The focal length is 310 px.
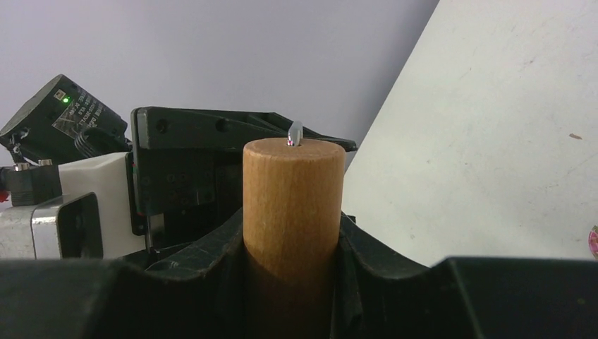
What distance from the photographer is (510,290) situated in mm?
31

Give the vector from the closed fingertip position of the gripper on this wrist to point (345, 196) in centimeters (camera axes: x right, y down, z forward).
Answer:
(11.3, 4.3, 53.8)

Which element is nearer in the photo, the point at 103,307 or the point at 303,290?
the point at 103,307

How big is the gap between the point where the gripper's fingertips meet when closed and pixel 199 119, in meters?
0.08

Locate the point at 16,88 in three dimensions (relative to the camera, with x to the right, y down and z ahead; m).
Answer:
(-0.540, -0.155, 0.583)

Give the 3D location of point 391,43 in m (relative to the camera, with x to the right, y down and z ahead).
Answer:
(0.209, -0.279, 0.675)

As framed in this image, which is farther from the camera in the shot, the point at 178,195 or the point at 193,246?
the point at 178,195

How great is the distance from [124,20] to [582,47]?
27.43 inches

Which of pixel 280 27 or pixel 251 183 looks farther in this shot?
pixel 280 27

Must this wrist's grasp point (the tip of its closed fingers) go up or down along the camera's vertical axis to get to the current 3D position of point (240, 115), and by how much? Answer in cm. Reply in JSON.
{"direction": "up", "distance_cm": 5.5}

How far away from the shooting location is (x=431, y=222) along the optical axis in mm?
437

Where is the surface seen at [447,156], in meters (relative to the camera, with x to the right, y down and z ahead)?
(0.222, -0.019, 0.450)

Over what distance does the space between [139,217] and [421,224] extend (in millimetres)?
394

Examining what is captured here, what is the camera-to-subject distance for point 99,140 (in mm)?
215

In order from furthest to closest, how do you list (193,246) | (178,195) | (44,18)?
(44,18), (178,195), (193,246)

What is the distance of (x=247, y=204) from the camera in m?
0.10

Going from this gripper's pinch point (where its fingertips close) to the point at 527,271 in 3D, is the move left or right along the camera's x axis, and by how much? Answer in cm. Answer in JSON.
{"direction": "right", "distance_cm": 2.8}

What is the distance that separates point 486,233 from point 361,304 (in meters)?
0.36

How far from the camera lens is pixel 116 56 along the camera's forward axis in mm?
594

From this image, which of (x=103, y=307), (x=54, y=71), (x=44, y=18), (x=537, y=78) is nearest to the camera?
(x=103, y=307)

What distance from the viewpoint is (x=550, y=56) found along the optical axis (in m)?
0.35

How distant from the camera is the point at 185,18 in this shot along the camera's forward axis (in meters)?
0.59

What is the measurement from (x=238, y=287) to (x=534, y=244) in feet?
1.10

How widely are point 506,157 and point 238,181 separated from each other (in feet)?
1.08

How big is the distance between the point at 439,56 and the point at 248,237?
568mm

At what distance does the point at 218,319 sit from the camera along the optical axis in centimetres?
7.1

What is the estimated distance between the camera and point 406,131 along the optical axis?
56.1 cm
